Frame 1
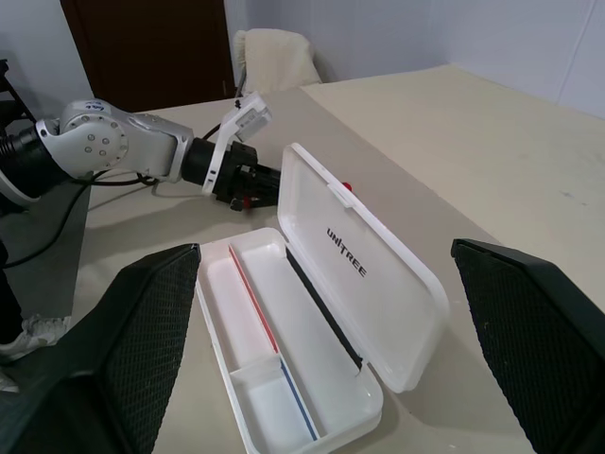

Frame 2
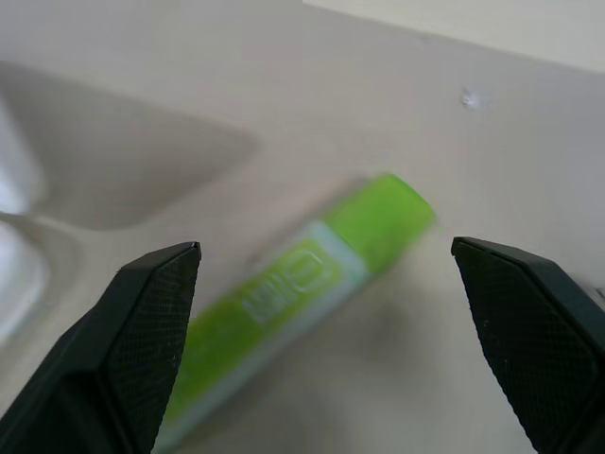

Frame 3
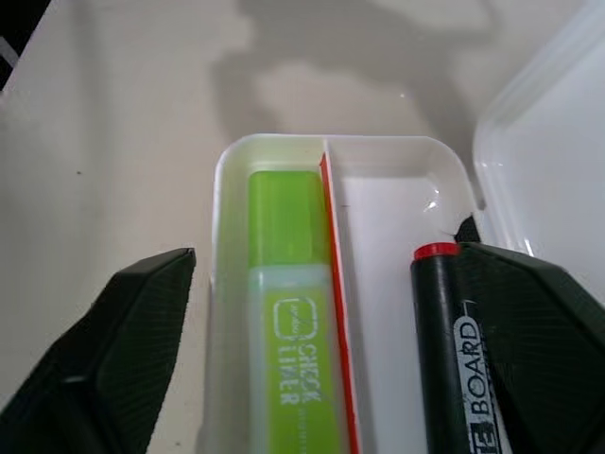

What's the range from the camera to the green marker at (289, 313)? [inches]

4.7 inches

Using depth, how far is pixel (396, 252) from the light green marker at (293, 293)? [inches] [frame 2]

1.7 inches

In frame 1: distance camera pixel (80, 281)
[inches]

13.5 inches

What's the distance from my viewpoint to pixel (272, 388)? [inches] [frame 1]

9.8 inches

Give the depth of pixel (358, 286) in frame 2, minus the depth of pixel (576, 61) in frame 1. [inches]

-21.8 inches

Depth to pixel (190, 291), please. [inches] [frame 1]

3.6 inches

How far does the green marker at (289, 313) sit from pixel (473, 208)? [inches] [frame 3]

3.3 inches

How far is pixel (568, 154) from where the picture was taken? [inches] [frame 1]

21.3 inches

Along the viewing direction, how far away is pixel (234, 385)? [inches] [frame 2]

4.3 inches

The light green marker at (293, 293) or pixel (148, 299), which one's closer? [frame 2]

pixel (148, 299)

